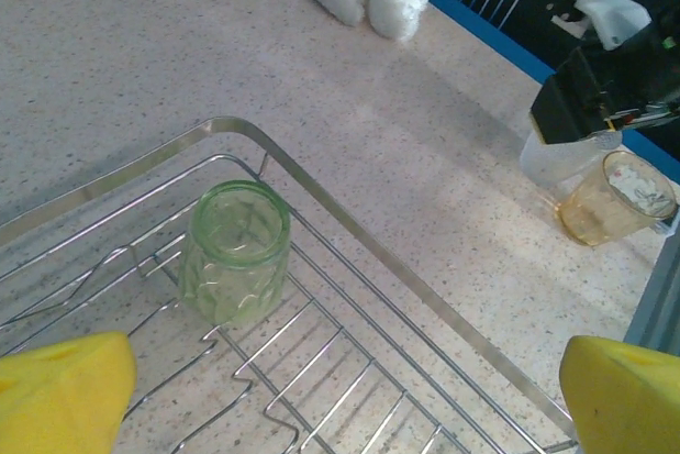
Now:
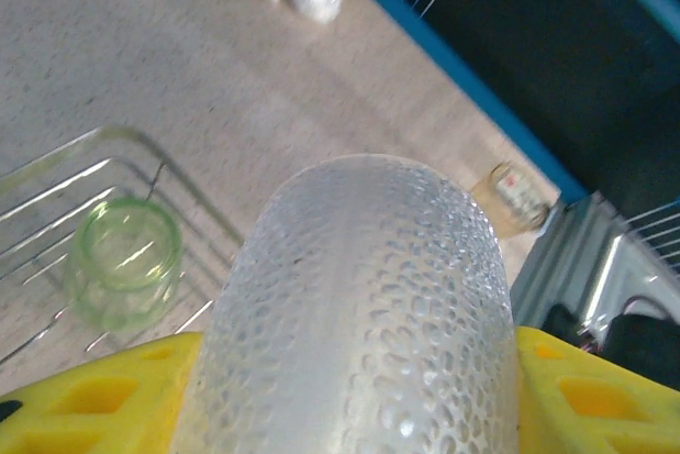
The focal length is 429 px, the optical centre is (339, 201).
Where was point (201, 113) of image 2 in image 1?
[295, 127]
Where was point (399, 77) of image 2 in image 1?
[484, 84]
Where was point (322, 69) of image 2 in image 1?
[406, 82]
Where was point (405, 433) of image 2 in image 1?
moved
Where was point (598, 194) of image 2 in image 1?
out of view
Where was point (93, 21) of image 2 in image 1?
[197, 56]
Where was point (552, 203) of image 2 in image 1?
[679, 200]
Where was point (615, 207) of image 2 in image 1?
out of view
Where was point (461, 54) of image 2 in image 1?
[547, 58]
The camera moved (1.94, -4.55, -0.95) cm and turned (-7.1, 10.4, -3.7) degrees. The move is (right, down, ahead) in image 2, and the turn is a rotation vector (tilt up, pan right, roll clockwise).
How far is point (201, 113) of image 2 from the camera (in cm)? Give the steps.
Same point in image 1: (295, 127)
Lens distortion: small
Without the rotation = (295, 127) rotated by (7.1, -10.4, 3.7) degrees = (218, 61)
Parallax in y = 61 − 113 = -52 px
Pixels from centre = 61 − 201 = -140 px
Depth = (focal length × move down − pixels from centre × move ahead) ÷ parallax = (429 × (-4.55) − (-140) × (-0.95)) ÷ (-52) = (-1951.95 − 133) ÷ (-52) = -2084.95 ÷ (-52) = 40.1 cm
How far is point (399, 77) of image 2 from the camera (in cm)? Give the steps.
Same point in image 1: (484, 84)
Lens distortion: small
Without the rotation = (484, 84) rotated by (7.1, -10.4, 3.7) degrees = (414, 39)
Parallax in y = 39 − 77 = -38 px
Pixels from centre = 39 − 201 = -162 px
Depth = (focal length × move down − pixels from centre × move ahead) ÷ parallax = (429 × (-4.55) − (-162) × (-0.95)) ÷ (-38) = (-1951.95 − 153.9) ÷ (-38) = -2105.85 ÷ (-38) = 55.4 cm
